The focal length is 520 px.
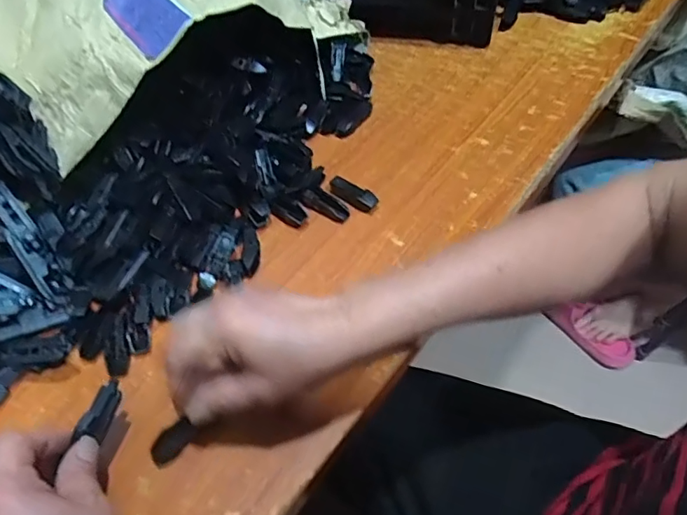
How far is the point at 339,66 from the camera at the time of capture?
0.582 metres

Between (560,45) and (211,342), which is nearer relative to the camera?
(211,342)

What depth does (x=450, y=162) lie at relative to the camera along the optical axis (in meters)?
0.523

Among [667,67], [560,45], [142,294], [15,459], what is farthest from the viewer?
[667,67]

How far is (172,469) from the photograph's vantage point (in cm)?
36.3

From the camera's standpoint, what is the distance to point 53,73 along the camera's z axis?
470 mm

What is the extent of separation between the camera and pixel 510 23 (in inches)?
26.27

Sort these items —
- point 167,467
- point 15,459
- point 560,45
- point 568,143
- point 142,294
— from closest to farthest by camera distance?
1. point 15,459
2. point 167,467
3. point 142,294
4. point 568,143
5. point 560,45

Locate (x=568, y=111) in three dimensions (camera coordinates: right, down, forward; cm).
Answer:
(23.8, -15.4, 54.9)

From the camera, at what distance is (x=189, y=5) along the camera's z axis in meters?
0.460

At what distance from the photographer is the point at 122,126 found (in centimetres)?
50.4

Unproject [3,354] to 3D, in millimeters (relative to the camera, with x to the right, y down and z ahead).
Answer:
(-267, 76, 408)

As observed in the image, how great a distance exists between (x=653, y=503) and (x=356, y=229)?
1.000ft

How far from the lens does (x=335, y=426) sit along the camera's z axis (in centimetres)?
37.5

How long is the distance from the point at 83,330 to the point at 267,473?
0.197 meters

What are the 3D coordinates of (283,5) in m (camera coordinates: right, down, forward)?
(-0.061, -0.255, 0.526)

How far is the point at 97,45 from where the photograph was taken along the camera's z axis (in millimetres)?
461

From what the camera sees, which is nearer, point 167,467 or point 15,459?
point 15,459

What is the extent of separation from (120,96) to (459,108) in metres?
0.344

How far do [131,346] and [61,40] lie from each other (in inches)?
11.24

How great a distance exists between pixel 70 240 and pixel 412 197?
0.313 m

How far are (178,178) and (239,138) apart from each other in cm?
7.7

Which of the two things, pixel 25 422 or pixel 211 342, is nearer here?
pixel 211 342
